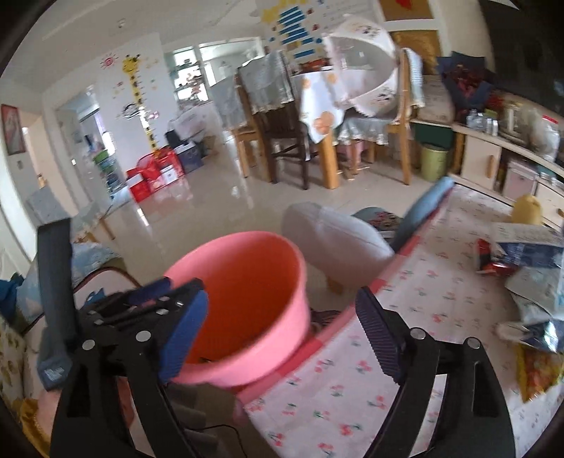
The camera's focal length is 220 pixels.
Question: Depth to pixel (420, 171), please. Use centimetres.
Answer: 136.4 cm from the camera.

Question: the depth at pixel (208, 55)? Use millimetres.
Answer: Approximately 3044 mm.

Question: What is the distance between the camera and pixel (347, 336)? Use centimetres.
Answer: I'd estimate 20.8 cm.

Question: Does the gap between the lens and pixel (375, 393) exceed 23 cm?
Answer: no

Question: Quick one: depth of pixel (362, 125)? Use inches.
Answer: Close to 47.8 in.

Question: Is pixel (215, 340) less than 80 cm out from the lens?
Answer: yes

